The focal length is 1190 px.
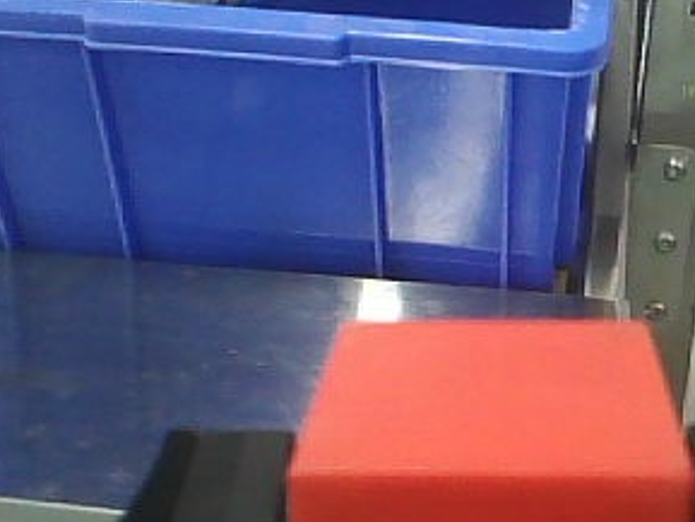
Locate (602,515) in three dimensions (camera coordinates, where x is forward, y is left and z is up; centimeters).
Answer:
(9.2, -2.0, -2.0)

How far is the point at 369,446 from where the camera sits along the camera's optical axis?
0.09 metres

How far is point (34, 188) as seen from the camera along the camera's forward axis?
636 millimetres

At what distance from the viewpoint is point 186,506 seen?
9.9 cm

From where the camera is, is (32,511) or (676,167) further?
(676,167)

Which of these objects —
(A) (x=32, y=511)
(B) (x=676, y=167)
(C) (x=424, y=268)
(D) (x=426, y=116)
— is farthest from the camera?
(B) (x=676, y=167)

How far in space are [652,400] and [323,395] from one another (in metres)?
0.03

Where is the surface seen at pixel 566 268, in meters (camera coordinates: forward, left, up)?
(0.619, -0.115, -0.004)

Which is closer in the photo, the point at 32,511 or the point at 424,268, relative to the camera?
the point at 32,511

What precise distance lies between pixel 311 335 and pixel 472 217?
0.326ft

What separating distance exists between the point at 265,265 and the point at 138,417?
142mm

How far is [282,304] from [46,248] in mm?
148

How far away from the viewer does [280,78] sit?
0.56 m

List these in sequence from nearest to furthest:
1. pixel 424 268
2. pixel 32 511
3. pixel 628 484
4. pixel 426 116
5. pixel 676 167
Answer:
pixel 628 484 < pixel 32 511 < pixel 426 116 < pixel 424 268 < pixel 676 167

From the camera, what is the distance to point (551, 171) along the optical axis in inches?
22.37

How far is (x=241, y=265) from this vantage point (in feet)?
2.11

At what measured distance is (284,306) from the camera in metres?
0.59

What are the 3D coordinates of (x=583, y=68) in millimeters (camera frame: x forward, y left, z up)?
(516, -104, 85)

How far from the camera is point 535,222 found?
587 millimetres

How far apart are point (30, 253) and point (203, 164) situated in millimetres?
104

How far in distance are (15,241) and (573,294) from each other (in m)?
0.29

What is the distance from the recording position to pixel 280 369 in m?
0.55

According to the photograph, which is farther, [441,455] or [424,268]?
[424,268]
